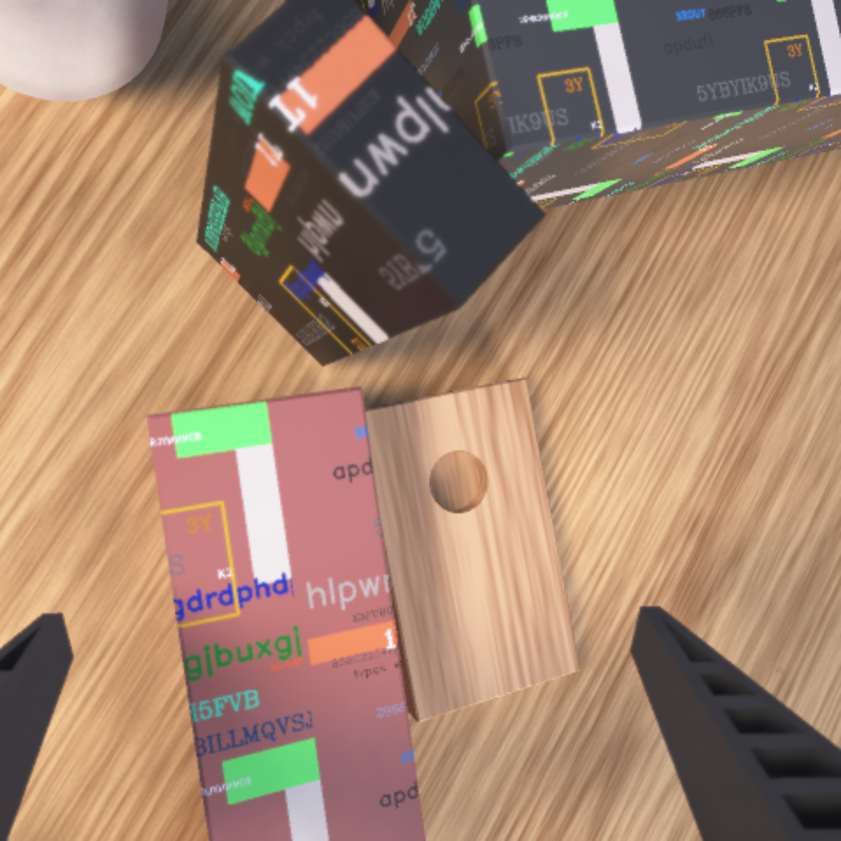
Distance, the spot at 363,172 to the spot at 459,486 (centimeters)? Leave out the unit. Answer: 11.0
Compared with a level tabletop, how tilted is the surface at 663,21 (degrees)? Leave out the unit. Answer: 0
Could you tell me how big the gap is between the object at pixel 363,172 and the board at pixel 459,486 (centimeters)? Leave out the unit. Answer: 1.3
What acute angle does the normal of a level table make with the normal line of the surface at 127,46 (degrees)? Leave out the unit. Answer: 84
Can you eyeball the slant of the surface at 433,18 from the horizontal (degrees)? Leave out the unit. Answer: 90
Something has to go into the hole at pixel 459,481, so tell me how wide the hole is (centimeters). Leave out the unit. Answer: 1.6
